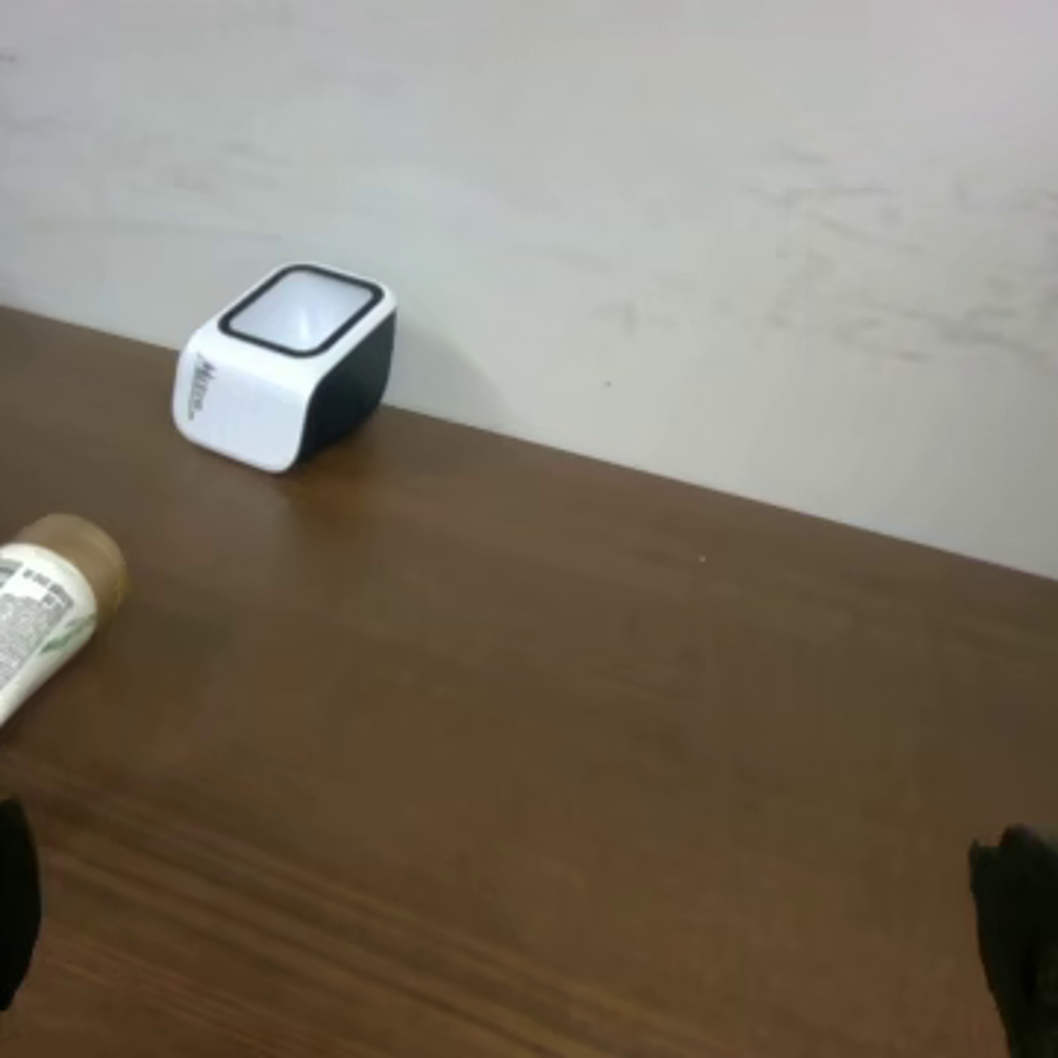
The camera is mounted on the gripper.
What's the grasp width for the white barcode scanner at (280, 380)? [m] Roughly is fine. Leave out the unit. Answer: 0.12
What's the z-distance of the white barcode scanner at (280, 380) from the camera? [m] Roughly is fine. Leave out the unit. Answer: 0.53
